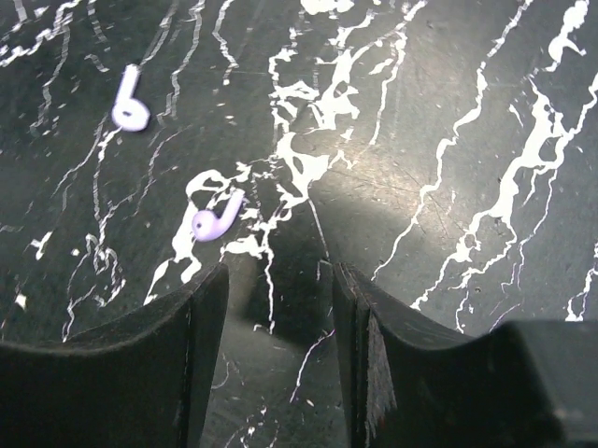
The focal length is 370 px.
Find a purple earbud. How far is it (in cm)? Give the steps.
Pixel: (210, 228)
Edge pixels: (194, 233), (240, 205)
Span in pixels = √((240 − 194)² + (233 − 205)²) = 54 px
True span ≈ 2.7 cm
Depth = focal length × true span / span in pixels = 370 × 2.7 / 54 = 18.5 cm
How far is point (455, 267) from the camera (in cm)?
18.5
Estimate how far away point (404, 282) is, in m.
0.188
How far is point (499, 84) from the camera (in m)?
0.178
